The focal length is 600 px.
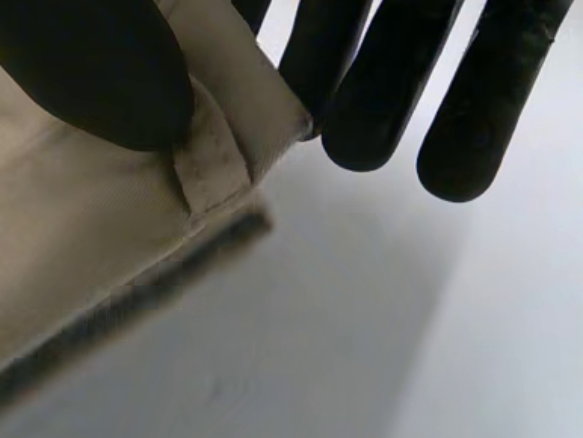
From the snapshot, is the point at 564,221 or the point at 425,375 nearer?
the point at 425,375

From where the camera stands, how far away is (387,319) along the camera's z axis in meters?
0.178

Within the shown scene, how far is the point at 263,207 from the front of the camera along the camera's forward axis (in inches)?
7.62

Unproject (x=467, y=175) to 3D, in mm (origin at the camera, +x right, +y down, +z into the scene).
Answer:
(34, -8, 116)

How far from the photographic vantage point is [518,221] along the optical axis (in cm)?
23.2

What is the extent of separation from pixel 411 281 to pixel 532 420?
5.1 centimetres

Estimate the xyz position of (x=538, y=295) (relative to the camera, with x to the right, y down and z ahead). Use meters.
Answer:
(0.084, 0.026, 0.207)

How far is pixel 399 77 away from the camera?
12.6cm

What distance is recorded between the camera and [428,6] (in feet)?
0.409

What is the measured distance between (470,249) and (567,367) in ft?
0.157

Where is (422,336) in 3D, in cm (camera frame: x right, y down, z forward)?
(3.8, 3.4, 17.9)

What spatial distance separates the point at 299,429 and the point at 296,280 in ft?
0.147

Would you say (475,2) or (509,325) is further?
(475,2)

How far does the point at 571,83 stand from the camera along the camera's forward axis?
1.117 ft

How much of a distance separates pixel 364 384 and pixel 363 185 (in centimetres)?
8.0

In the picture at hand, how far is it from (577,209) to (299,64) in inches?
6.44

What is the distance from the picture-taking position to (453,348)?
0.180 metres

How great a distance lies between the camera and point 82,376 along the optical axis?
0.452 ft

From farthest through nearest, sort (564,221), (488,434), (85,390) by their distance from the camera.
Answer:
(564,221) > (488,434) > (85,390)

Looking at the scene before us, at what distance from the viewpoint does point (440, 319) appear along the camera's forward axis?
185 millimetres

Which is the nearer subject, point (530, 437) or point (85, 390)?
point (85, 390)

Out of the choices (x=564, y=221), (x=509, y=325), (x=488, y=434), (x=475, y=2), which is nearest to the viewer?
(x=488, y=434)

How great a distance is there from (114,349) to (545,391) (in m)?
0.124
